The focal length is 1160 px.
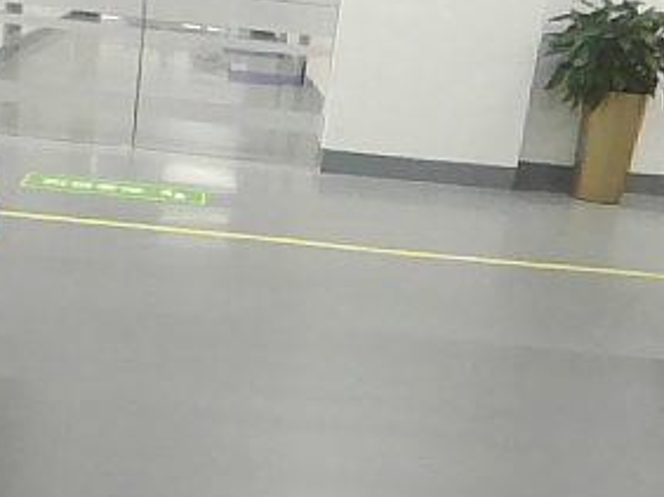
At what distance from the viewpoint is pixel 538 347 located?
334.9 cm

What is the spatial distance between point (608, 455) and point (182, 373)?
99.9 cm

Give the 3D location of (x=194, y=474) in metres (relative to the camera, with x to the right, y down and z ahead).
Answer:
(-0.270, 0.448, 2.251)

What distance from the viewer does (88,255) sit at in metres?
3.688

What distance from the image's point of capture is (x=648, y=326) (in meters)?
3.709

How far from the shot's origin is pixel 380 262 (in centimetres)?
406.3

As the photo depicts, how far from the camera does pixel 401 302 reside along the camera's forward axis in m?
3.633

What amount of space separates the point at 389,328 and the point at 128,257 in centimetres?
92.8

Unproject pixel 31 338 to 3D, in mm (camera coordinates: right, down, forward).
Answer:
(-763, 227, 2877)

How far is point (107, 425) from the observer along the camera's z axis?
95.28 inches

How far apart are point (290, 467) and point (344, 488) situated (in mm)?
124

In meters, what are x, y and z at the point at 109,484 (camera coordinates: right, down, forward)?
(-0.422, 0.450, 2.152)

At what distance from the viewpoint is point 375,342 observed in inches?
126.26

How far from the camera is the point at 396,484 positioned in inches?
92.49

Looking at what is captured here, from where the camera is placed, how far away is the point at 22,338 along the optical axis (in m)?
2.869

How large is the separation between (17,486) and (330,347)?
3.885 ft

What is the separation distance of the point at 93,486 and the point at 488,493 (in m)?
0.800

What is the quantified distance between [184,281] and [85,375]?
886mm
